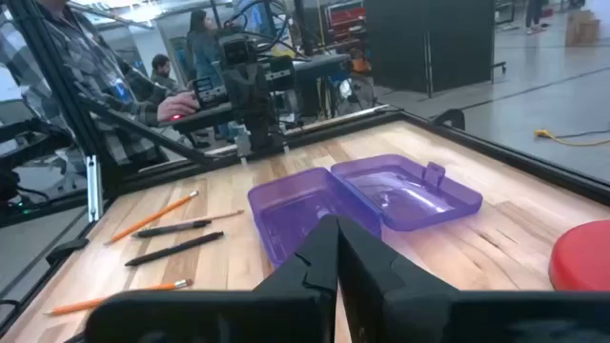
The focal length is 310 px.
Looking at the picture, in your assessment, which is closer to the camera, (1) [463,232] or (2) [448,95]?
(1) [463,232]

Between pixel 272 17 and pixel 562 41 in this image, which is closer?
pixel 272 17

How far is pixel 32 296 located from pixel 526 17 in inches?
251.62

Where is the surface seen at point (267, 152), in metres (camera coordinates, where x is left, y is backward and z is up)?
(0.093, -0.756, 0.050)

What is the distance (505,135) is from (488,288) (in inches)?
107.96

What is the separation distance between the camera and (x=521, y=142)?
7.824 feet

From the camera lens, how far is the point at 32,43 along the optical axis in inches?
22.99

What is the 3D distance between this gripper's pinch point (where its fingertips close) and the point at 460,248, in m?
0.292

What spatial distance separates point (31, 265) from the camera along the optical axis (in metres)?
0.510

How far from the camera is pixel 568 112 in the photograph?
268.3 cm

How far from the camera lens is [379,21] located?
4.351 meters

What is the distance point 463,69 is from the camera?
385.4 centimetres

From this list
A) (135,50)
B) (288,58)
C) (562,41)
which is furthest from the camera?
(562,41)

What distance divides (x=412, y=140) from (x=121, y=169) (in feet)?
2.200

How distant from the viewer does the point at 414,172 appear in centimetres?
51.5

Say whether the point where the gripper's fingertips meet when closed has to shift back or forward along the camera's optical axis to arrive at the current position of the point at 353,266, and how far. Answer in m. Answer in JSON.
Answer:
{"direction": "back", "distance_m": 0.032}

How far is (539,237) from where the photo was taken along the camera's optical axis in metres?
0.331

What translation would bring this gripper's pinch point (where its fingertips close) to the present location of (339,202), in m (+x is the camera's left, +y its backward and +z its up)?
(-0.043, -0.374, -0.027)

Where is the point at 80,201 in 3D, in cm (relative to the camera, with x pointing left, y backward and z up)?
(52.6, -71.7, -6.6)

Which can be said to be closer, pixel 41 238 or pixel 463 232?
pixel 463 232

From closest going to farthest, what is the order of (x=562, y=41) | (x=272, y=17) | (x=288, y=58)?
(x=288, y=58), (x=272, y=17), (x=562, y=41)

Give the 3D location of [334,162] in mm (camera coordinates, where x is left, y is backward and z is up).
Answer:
(-59, -639, 22)

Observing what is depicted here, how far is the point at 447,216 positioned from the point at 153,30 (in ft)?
14.960

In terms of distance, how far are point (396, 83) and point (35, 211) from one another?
4.448m

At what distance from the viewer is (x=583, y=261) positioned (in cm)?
26.5

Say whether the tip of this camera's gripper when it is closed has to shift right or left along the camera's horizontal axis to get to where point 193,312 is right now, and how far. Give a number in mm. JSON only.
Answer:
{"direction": "left", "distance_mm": 23}

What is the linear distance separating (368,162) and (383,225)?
7.07 inches
